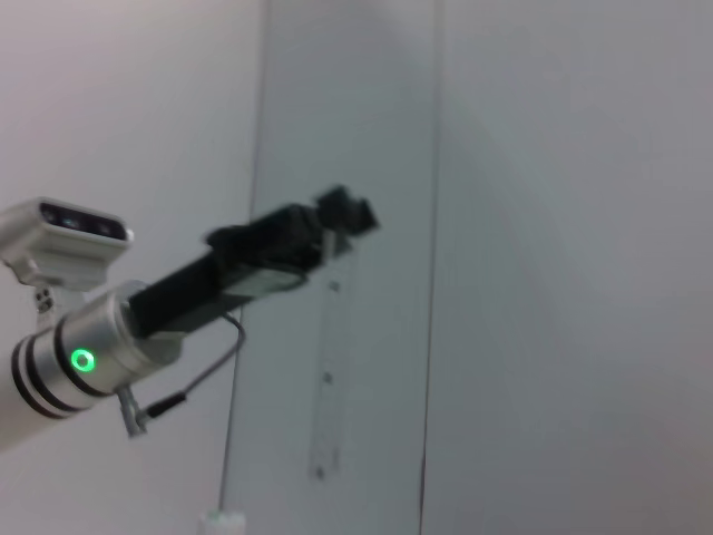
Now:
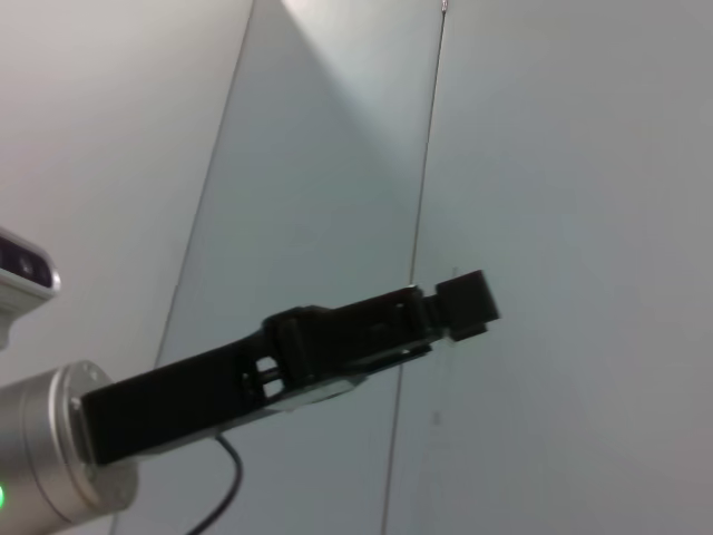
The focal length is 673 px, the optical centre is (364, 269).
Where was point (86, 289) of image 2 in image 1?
[173, 209]
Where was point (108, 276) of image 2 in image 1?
[190, 196]
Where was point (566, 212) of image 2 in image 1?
[566, 93]
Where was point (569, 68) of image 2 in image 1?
out of view
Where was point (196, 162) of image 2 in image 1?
[249, 74]
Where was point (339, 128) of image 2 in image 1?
[367, 25]
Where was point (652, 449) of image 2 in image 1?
[632, 312]
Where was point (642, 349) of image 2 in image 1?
[627, 222]
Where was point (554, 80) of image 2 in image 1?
out of view
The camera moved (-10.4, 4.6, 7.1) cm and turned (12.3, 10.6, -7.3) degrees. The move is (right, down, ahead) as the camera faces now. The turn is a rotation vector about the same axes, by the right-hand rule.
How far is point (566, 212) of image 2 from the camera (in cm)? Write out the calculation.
In image 1: (566, 93)
Lens distortion: small
Corrected for the turn = (566, 93) rotated by (-12.3, -10.6, 7.3) degrees = (442, 262)
Shift in x = 442 − 566 = -124 px
Pixels from centre = 442 − 364 = 78 px
Depth = (focal length × move right − pixels from centre × move ahead) / shift = (673 × (-10.4) − 78 × 7.1) / (-124) = (-6999.2 − 553.8) / (-124) = -7553 / (-124) = 60.9 cm
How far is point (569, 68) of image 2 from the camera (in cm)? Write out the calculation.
In image 1: out of view, so can't triangulate
Estimated depth ≈ 67.6 cm
